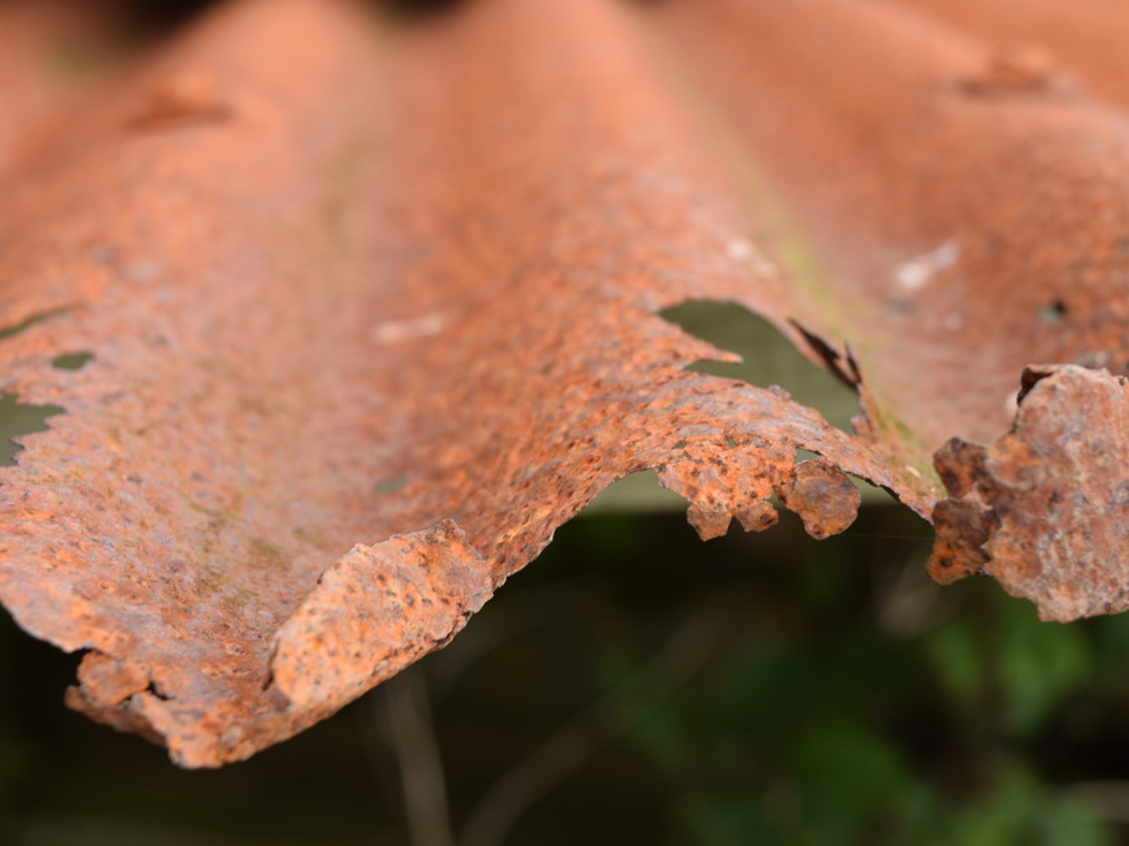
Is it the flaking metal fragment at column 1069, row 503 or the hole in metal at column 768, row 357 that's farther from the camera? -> Looks like the hole in metal.
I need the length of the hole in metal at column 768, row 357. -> Best guess, 1.1 in.
